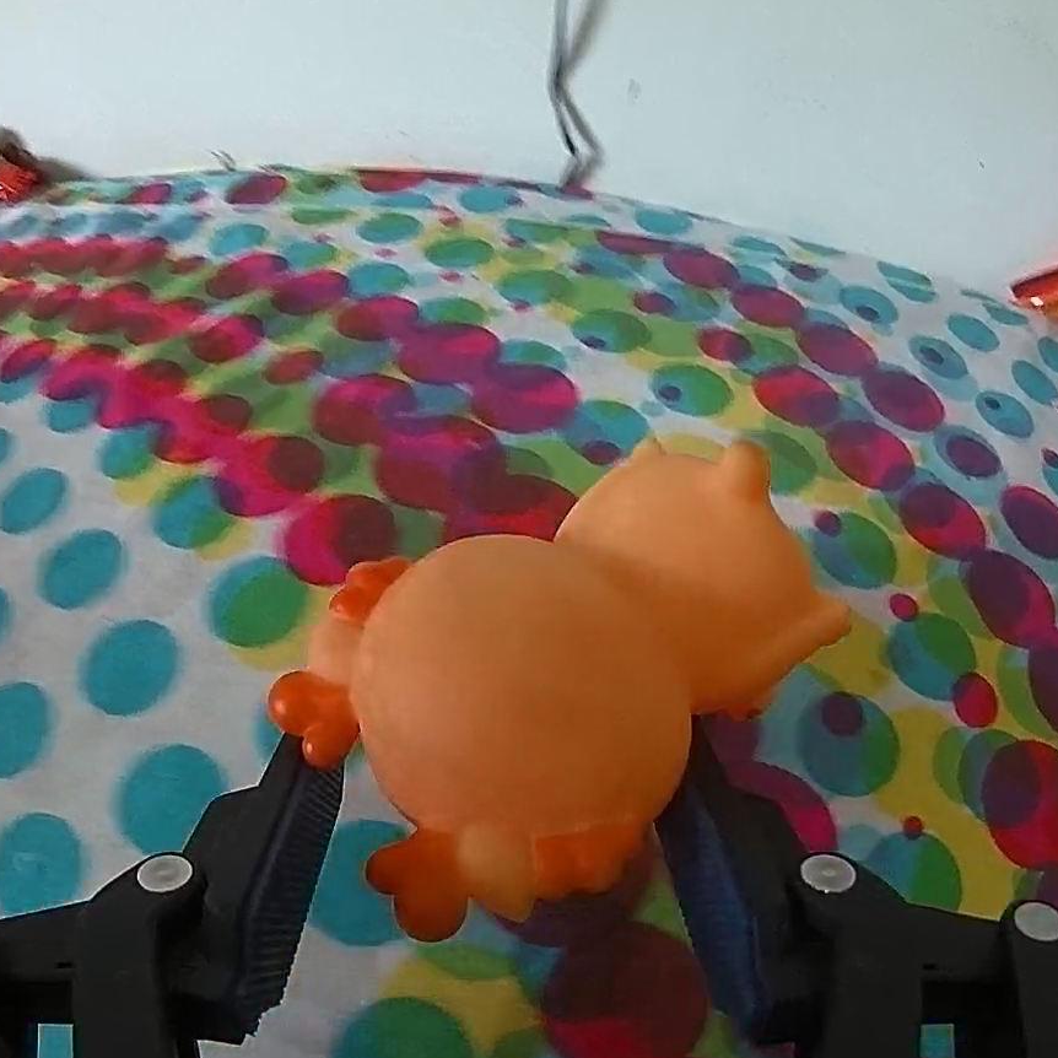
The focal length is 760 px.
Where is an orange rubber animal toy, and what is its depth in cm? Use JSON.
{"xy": [527, 690], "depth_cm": 8.4}
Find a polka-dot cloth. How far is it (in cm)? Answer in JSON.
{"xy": [69, 458], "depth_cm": 19.4}
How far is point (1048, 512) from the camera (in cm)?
18.6
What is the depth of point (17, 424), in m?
0.203
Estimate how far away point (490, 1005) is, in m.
0.111
